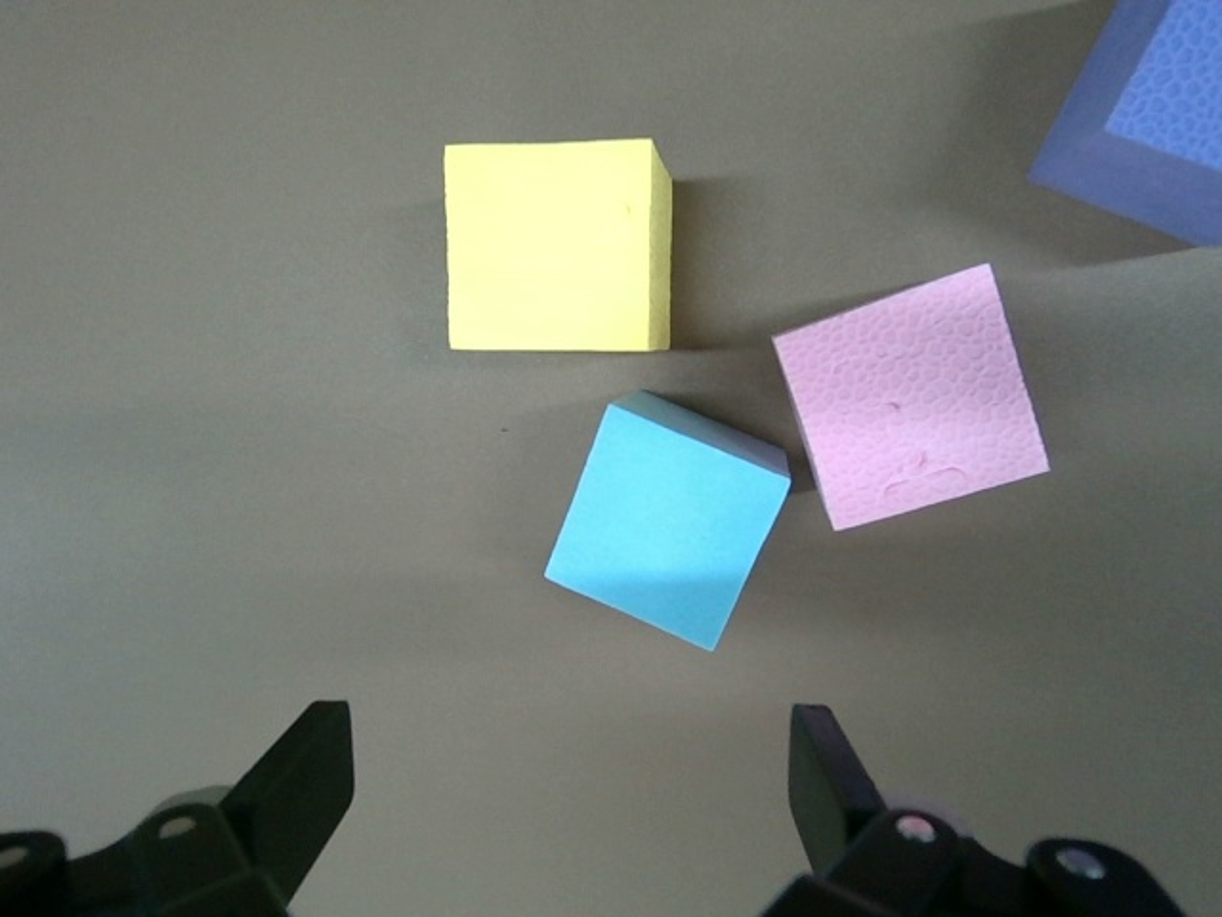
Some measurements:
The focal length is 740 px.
Operator: For someone facing the camera, would it be right to tell them the blue block located at (680, 495) is on their left compared to the purple block located at (905, 383)?
Robot: no
Operator: Suppose a gust pushed the purple block located at (905, 383) leftward in the camera's view. Would that bring it nearer to the yellow block located at (558, 228) side to side?
Robot: yes
Operator: If the image were displayed upside down on a monitor, which of the yellow block located at (558, 228) or the purple block located at (905, 383) would a viewer see further down the screen?
Robot: the yellow block
Operator: If y grows downward from the top of the photo, does the yellow block located at (558, 228) have a bigger y than the blue block located at (680, 495)?
Robot: no
